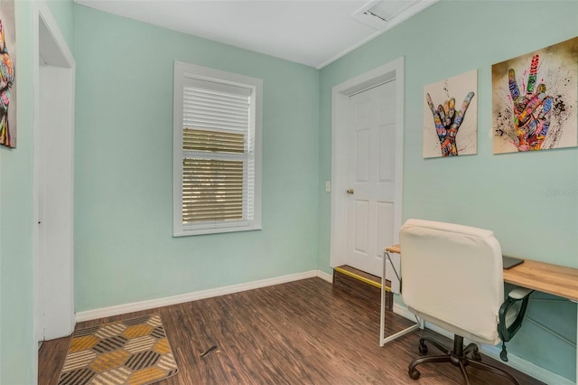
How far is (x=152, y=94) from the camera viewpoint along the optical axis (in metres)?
2.60

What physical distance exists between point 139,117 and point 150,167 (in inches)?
17.9

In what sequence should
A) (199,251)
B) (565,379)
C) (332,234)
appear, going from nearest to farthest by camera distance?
(565,379) < (199,251) < (332,234)

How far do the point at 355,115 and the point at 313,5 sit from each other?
128cm

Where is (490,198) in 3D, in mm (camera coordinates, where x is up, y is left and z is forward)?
(-41, -1397, 1937)

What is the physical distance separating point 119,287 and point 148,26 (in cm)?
239

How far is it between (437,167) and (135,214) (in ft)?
8.69

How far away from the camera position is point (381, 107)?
9.58 ft

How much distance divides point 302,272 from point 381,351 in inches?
63.1

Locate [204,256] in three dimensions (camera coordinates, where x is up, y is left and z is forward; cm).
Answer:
(-66, 87, 289)

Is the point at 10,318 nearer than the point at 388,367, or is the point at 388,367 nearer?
the point at 10,318

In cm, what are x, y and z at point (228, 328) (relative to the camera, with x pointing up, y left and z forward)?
(-111, 50, 228)

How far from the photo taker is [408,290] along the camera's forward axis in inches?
68.2

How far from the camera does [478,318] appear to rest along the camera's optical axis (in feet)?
4.66

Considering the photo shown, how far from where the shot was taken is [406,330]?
2217mm

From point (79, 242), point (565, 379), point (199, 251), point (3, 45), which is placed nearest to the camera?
point (3, 45)

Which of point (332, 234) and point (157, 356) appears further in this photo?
point (332, 234)

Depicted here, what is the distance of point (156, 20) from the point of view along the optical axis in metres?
2.54

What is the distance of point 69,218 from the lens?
2.12 m

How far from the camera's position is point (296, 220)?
136 inches

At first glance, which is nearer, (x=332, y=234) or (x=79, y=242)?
(x=79, y=242)

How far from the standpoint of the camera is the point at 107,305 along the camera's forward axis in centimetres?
246

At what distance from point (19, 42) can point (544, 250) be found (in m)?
2.97
